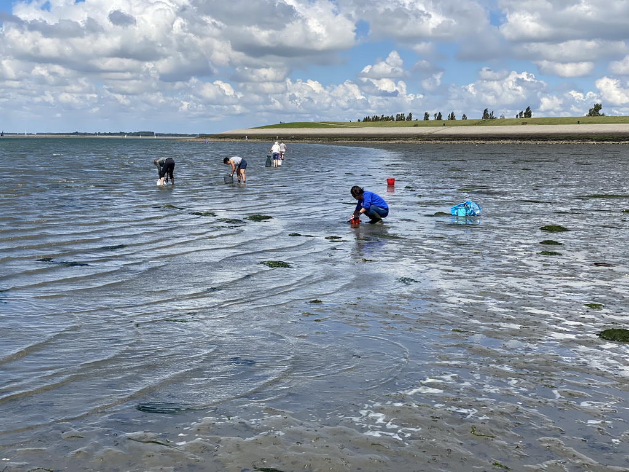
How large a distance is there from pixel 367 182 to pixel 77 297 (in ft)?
81.1

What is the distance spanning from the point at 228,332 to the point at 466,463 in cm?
422

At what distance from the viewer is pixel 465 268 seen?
12.3m

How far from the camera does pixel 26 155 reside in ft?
210

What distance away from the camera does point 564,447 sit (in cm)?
524

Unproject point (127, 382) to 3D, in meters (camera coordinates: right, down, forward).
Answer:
(-2.00, 1.56, 6.61)

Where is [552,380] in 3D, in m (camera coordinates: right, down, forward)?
(2.59, 1.57, 6.73)

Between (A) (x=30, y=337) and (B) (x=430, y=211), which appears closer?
(A) (x=30, y=337)

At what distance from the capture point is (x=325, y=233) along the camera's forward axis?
17109mm

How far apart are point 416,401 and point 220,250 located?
9.05m

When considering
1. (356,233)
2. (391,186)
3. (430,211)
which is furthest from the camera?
(391,186)

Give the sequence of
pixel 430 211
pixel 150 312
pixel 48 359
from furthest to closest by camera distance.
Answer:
pixel 430 211, pixel 150 312, pixel 48 359

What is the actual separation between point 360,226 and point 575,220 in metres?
6.53

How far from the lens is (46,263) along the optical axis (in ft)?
42.0

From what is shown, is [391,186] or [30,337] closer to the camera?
[30,337]

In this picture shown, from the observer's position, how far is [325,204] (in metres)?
24.2

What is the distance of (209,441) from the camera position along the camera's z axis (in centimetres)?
532

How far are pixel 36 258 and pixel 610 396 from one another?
11.5 metres

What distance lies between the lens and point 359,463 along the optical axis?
4988mm

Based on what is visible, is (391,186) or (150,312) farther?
(391,186)

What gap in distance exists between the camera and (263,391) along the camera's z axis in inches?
253

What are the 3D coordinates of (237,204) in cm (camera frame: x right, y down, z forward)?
(-296, -119, 2381)

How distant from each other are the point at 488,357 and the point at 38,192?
78.2 ft
